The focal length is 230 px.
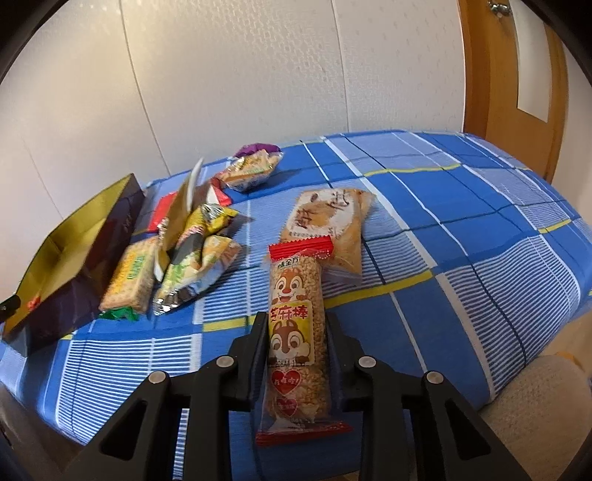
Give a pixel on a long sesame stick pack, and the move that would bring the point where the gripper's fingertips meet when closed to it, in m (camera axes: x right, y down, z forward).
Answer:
[296,322], offset (0.000, -0.006, -0.025)

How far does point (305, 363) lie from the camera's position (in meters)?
0.09

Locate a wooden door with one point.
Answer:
(514,74)

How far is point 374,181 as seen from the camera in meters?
0.24

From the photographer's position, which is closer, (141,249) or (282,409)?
(282,409)

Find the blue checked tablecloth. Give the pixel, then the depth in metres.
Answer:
[463,229], 0.165 metres

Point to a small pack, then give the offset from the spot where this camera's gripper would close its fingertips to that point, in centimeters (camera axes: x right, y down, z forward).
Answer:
[248, 170], offset (-5.4, -13.9, 11.9)

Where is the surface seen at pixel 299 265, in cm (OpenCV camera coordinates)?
(0.3, 0.4, 12.8)

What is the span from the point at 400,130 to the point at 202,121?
15.58 inches

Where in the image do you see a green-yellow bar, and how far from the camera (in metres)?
(130, 278), 0.166 metres

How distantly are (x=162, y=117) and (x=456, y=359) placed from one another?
0.54 m

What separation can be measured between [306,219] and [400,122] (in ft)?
1.46

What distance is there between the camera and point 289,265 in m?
0.13

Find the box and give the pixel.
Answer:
(67, 255)

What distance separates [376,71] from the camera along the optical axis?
0.33 meters

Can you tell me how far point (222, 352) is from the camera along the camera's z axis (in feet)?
0.42

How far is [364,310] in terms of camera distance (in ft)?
0.44

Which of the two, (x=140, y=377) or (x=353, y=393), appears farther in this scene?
(x=140, y=377)

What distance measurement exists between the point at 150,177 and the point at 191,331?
430 mm

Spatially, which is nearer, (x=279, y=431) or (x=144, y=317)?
(x=279, y=431)

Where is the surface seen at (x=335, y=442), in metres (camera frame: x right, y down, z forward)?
(0.021, 0.091, 0.085)

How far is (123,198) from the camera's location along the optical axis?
259mm

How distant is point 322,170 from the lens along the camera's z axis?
27.8 cm
